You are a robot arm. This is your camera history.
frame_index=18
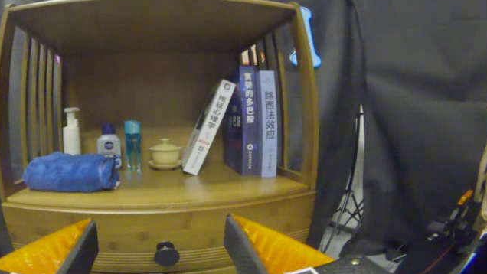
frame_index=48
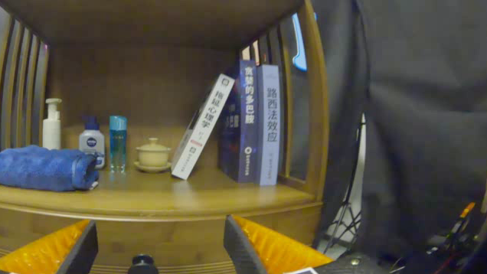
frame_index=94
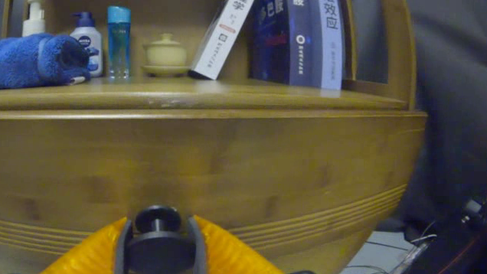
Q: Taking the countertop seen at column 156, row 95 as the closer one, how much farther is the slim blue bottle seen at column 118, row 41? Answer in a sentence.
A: The depth gap between the countertop seen at column 156, row 95 and the farther slim blue bottle seen at column 118, row 41 is 7.6 inches.
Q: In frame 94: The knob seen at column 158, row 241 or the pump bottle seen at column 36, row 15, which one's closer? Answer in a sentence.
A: Comparing the pump bottle seen at column 36, row 15 and the knob seen at column 158, row 241, the smaller distance from the camera belongs to the knob.
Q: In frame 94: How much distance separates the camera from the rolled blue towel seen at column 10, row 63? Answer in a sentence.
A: The rolled blue towel seen at column 10, row 63 has a depth from the camera of 5.5 inches.
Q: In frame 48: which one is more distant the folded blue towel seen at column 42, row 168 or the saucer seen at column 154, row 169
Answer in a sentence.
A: Between the folded blue towel seen at column 42, row 168 and the saucer seen at column 154, row 169, the object deeper in the scene is the saucer.
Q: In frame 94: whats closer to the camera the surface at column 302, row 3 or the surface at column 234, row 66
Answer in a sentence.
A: Looking at the surface at column 302, row 3 and the surface at column 234, row 66, the camera sits closer to the surface at column 302, row 3.
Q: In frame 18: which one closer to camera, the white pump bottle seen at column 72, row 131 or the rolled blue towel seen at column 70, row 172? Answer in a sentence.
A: In the depth comparison of the white pump bottle seen at column 72, row 131 and the rolled blue towel seen at column 70, row 172, the closer one is the rolled blue towel.
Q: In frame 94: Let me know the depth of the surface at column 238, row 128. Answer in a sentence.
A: The surface at column 238, row 128 is at a depth of 6.3 inches.
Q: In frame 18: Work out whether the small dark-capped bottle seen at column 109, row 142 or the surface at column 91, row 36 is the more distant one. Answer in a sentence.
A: Checking the small dark-capped bottle seen at column 109, row 142 against the surface at column 91, row 36, the farther from the camera turns out to be the small dark-capped bottle seen at column 109, row 142.
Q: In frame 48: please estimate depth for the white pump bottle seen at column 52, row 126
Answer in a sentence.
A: The distance between the lens and the white pump bottle seen at column 52, row 126 is 17.2 inches.
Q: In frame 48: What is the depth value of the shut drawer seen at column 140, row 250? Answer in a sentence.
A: The picture puts the shut drawer seen at column 140, row 250 at a depth of 10.6 inches.
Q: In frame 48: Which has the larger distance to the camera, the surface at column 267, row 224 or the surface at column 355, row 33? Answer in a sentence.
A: Comparing the surface at column 355, row 33 and the surface at column 267, row 224, the more distant object is the surface at column 355, row 33.
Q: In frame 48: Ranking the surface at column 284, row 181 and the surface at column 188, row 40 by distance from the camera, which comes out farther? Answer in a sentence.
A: Between the surface at column 188, row 40 and the surface at column 284, row 181, the one that lies farther from the camera is the surface at column 188, row 40.
